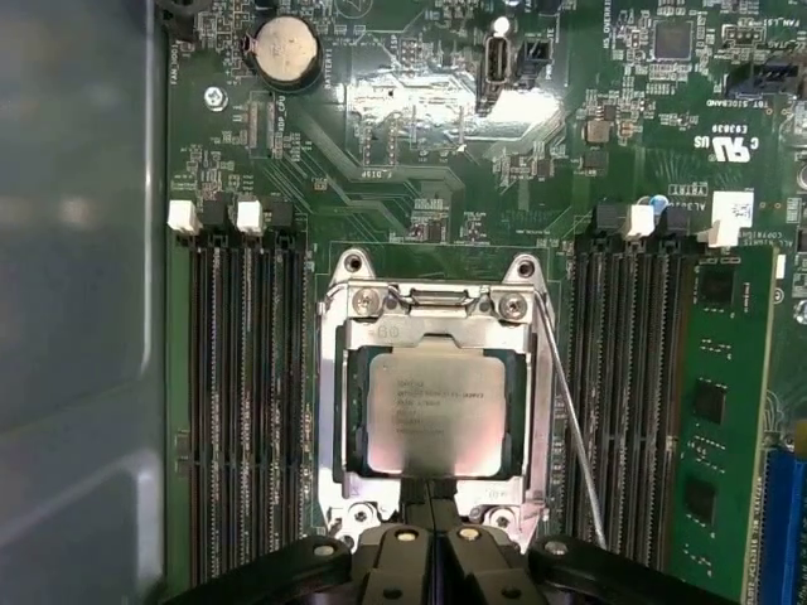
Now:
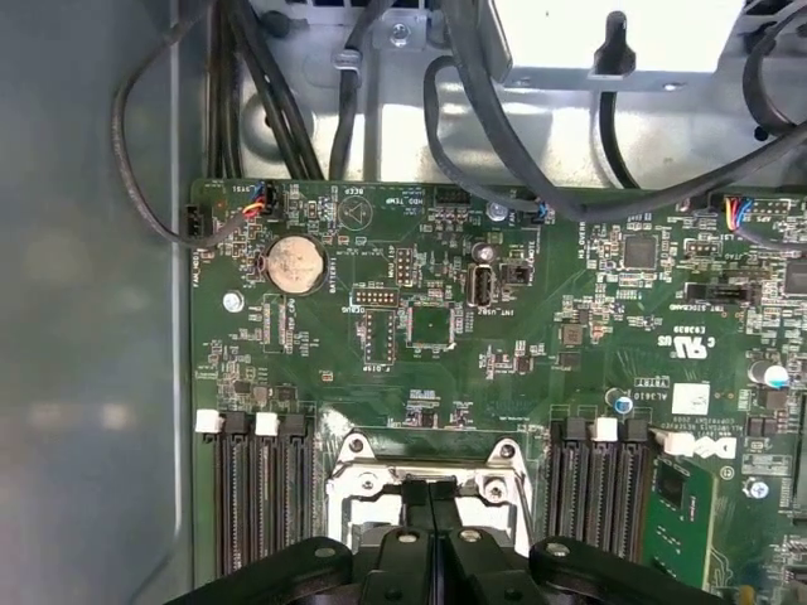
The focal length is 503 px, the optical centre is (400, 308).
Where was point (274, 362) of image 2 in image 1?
[261, 168]
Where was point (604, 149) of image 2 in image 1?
out of view
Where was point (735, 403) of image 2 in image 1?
[783, 215]
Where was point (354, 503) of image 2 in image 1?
[351, 326]
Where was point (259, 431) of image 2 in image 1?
[240, 223]
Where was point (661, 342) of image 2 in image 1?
[698, 143]
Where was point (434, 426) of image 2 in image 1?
[442, 241]
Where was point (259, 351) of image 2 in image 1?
[244, 156]
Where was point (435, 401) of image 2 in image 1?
[443, 212]
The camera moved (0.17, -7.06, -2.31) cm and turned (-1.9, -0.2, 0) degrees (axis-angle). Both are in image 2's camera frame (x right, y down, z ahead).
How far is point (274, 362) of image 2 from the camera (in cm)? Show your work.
Match in image 1: (261, 168)
Lens distortion: small
With the camera's turn undone = (261, 168) rotated by (1.9, 0.2, 0) degrees = (262, 150)
Disparity in y = 150 − 362 = -212 px
Pixels from centre = 150 − 308 = -158 px
Depth = (focal length × move down − pixels from centre × move ahead) ÷ disparity = (503 × (-7.06) − (-158) × (-2.31)) ÷ (-212) = (-3551.18 − 364.98) ÷ (-212) = -3916.16 ÷ (-212) = 18.5 cm
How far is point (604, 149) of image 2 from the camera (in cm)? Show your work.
Match in image 1: out of view, so can't triangulate
Estimated depth ≈ 18.1 cm
